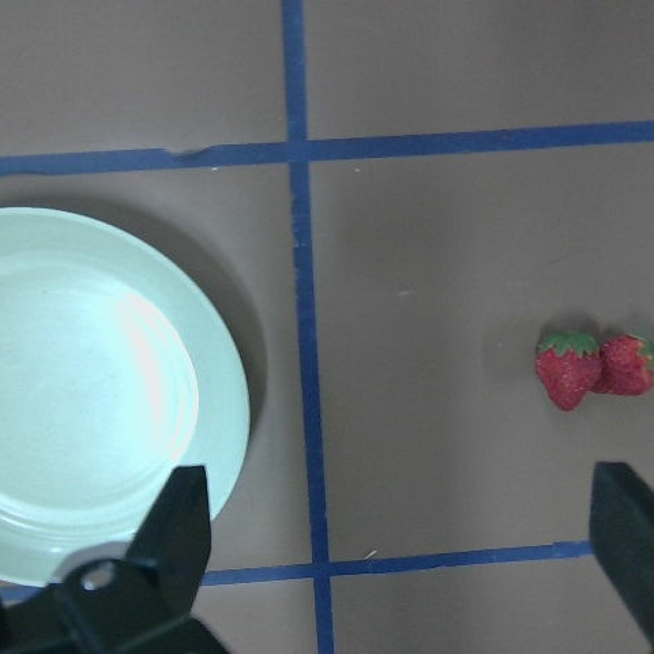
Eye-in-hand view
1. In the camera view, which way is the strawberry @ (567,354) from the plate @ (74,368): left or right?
right
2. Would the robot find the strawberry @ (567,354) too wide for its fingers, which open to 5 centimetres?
no
